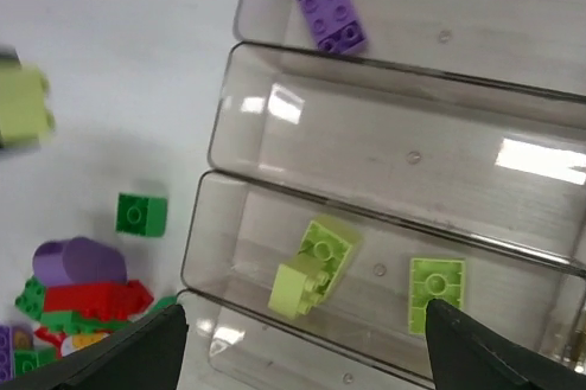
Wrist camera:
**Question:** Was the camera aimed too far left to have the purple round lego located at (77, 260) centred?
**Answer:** No

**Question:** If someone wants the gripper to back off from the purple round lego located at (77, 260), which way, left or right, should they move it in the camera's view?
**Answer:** Right

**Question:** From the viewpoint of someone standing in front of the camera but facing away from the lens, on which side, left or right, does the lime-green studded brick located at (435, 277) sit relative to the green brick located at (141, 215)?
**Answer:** Right

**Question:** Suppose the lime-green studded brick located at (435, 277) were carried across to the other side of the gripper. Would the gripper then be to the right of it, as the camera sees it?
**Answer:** Yes

